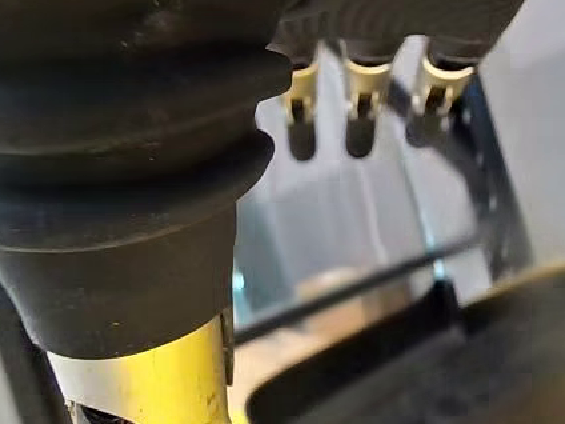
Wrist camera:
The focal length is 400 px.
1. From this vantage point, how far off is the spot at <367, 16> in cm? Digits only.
7.5
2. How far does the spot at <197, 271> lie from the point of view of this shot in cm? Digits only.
6.6
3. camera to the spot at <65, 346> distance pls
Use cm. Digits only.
6.8
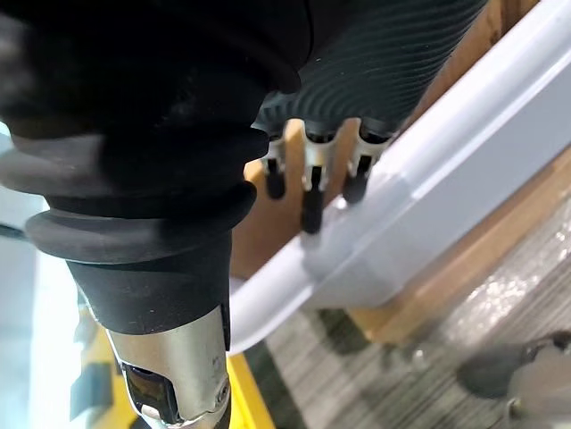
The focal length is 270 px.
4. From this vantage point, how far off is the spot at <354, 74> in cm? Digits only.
7.7
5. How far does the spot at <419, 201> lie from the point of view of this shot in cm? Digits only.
20.2
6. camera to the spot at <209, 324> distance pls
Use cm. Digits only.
9.2
